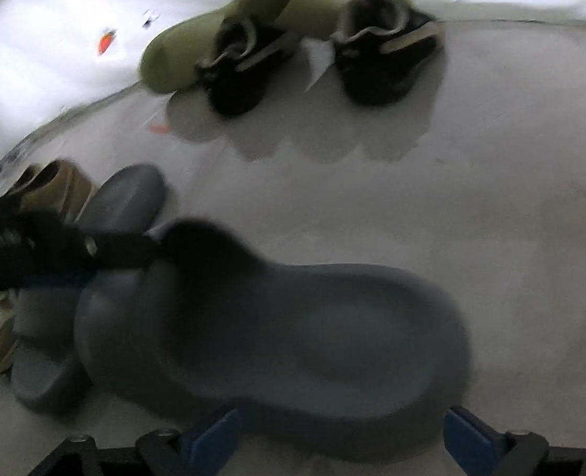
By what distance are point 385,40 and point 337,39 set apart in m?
0.049

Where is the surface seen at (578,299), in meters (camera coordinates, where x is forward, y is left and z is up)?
(0.176, -0.159, -0.027)

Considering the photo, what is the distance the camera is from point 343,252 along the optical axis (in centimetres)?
25.9

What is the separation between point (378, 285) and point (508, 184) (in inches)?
5.94

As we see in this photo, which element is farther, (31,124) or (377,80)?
(31,124)

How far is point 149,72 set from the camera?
0.534 meters

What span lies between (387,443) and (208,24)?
0.561m

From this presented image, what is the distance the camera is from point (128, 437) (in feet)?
0.721

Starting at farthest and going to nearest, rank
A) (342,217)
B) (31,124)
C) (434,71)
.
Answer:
(31,124) > (434,71) > (342,217)

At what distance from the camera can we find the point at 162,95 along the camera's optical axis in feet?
1.986

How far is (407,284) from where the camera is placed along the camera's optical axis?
0.167 metres

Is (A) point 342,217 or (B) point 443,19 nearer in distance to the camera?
(A) point 342,217

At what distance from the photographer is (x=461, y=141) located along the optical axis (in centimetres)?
29.6

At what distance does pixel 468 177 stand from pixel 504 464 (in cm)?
23.9

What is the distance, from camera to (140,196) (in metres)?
0.342

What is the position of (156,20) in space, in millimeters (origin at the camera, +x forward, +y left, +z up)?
(608, 255, 406)

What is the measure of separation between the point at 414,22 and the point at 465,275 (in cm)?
27.9

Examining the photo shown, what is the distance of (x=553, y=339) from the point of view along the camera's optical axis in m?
0.168

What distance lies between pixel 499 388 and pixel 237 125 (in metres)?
0.367

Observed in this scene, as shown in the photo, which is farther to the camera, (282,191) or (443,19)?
(443,19)

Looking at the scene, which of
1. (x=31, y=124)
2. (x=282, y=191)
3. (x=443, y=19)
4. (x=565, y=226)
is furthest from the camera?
(x=31, y=124)

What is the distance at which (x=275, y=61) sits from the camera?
47.2cm

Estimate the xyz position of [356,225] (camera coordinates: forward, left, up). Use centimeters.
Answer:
(27.1, -4.4, 0.9)
